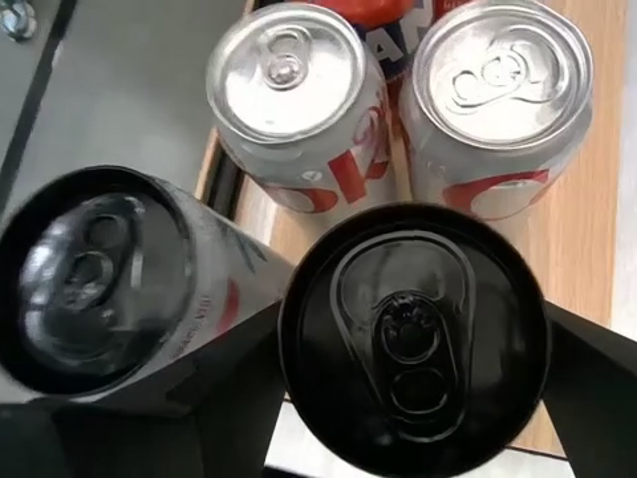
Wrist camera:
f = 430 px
1. A point further along the ray from the black-topped can at x=416, y=337 past the pale can at x=88, y=278 lies on which side of the pale can at x=88, y=278, right or left?
1: right
2: left
2
2. Viewed in portrait after a clockwise quarter-turn, does the shelf board at x=595, y=199 lie toward the top or bottom?
1: bottom
2: top
1
3. If the image is rotated 180 degrees, which side of the pale can at x=88, y=278 does the black-topped can at x=416, y=337 end up on: left or right?
1: right
2: left
2
4. Ignoring the half of the frame that the part of the shelf board at x=595, y=199 is missing from, which half remains to look at, left or right?
1: left
2: right
2
